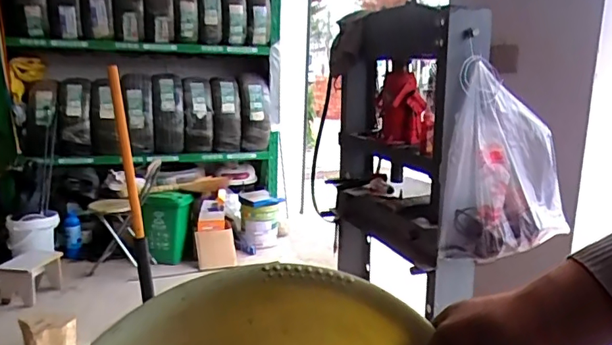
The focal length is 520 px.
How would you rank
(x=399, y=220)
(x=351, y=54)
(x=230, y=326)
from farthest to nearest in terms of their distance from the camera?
(x=351, y=54), (x=399, y=220), (x=230, y=326)

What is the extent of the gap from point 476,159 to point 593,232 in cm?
50.6

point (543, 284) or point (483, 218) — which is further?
point (483, 218)

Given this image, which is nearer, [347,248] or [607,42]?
[607,42]

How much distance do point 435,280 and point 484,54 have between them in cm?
56.8

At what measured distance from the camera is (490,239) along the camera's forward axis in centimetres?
125.5

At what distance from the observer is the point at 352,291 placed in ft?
1.616

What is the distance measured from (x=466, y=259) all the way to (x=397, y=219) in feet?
0.675

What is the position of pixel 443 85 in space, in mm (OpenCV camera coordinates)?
(332, -209, 1258)

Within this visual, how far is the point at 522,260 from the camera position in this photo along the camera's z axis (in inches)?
54.70

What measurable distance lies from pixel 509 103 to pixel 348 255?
877 mm

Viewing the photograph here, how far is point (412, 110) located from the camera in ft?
5.003

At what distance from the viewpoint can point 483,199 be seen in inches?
49.07

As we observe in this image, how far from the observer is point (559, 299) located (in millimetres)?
385

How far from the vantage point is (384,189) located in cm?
167.5

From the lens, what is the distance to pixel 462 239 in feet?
4.197

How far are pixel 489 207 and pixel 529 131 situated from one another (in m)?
0.211

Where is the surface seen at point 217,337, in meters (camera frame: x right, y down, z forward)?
(-0.091, 0.170, 0.538)

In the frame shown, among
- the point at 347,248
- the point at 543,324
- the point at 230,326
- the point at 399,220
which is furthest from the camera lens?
the point at 347,248

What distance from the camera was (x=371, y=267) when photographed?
1.998 metres

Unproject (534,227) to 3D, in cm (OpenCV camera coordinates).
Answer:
(54.6, 13.1, 124.7)

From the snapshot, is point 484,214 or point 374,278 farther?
point 374,278

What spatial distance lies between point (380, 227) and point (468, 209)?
0.257 metres
